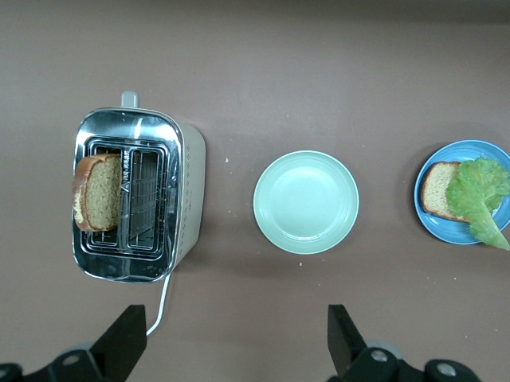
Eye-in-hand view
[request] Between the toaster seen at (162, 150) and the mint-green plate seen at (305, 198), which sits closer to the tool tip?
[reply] toaster
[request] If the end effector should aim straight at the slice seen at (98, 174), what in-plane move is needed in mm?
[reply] left 198, up 67
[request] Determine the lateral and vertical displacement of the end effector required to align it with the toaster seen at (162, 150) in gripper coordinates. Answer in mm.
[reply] left 120, up 99
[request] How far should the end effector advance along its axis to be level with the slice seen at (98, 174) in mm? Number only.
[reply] 243
